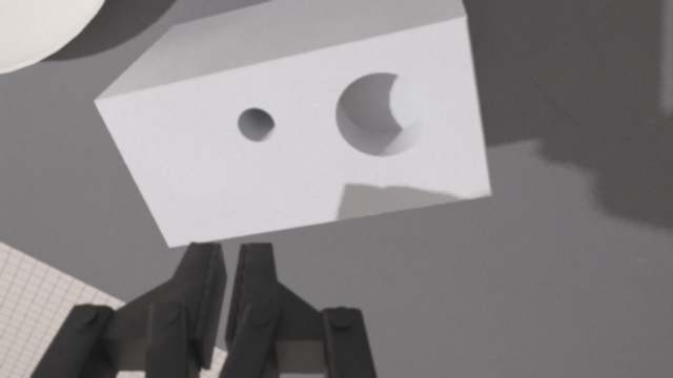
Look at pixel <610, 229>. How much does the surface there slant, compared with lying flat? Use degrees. About 0°.
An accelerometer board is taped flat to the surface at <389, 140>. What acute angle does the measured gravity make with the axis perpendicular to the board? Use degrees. About 90°.
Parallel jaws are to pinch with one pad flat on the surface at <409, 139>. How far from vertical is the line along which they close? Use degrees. About 90°.
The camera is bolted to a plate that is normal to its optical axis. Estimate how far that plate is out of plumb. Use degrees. About 57°.
